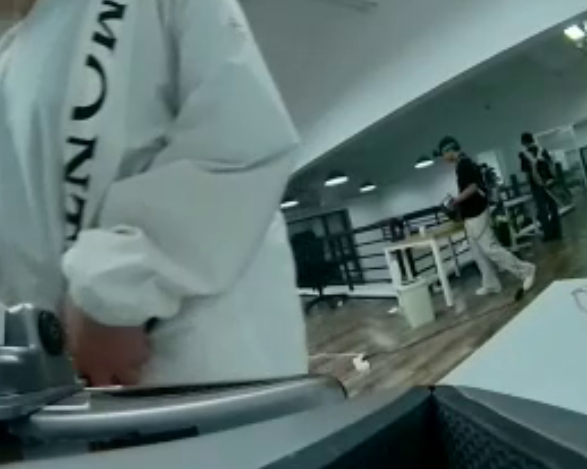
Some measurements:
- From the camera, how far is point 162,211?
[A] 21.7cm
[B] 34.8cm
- B
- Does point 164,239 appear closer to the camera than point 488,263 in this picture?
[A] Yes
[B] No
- A
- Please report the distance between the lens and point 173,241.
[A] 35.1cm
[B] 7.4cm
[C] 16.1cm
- A
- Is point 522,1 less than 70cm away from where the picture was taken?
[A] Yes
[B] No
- B
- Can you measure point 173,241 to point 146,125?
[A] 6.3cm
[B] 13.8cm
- B
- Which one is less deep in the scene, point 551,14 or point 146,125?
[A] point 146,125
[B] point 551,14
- A
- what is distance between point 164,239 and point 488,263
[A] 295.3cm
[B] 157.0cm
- A
